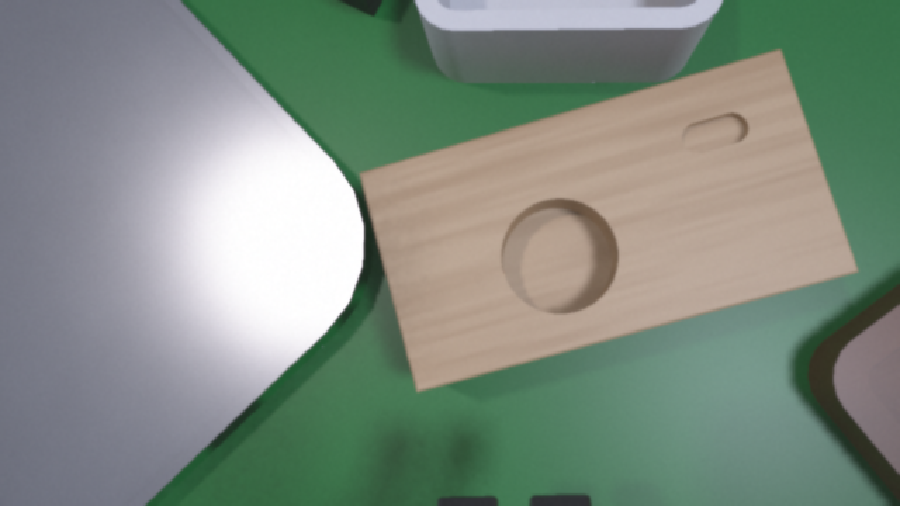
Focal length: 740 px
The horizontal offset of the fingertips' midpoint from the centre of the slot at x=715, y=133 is 0.092 m.
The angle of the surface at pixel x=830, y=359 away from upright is 1°.
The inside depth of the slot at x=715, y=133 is 0.003 m.
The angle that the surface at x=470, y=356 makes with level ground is 0°.
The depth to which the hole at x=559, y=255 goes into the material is 0.015 m.
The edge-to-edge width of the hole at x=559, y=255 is 0.027 m.
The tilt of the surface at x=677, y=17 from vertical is 90°.
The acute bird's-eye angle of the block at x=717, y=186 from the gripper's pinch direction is 14°.
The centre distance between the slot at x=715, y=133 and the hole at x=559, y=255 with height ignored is 0.046 m.
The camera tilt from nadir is 8°.
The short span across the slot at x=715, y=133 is 0.007 m.
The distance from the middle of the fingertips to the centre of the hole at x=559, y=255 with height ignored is 0.052 m.
